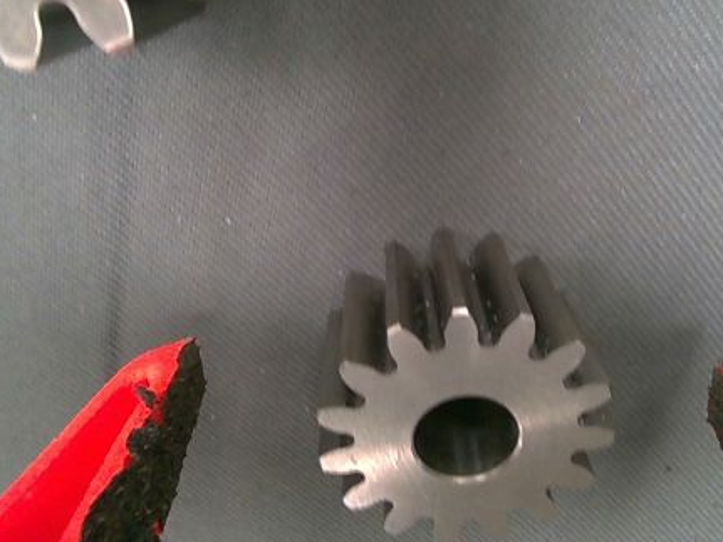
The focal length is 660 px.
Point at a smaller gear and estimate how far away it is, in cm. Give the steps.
Position in the image: (465, 393)
Edges: (324, 391), (604, 380)
Size in pixels = √((604 - 324)² + (391 - 380)²) = 280 px
Real size ≈ 3.9 cm
Distance from the camera = focal length × real size / size in pixels = 660 × 3.9 / 280 = 9.2 cm
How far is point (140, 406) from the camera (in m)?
0.080
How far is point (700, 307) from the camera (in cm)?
11.7
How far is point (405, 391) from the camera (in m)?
0.089
